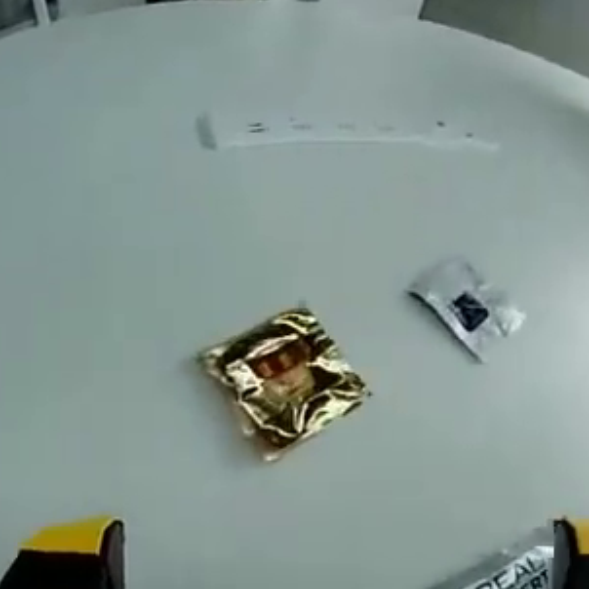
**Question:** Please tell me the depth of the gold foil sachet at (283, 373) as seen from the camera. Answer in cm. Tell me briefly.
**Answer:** About 19.7 cm.

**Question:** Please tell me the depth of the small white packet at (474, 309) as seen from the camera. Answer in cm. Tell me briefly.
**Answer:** Somewhere near 24.7 cm.

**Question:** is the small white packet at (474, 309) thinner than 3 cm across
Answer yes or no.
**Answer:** no

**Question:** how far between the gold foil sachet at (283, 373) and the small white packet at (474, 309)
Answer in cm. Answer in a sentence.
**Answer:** That's roughly 12.7 cm.

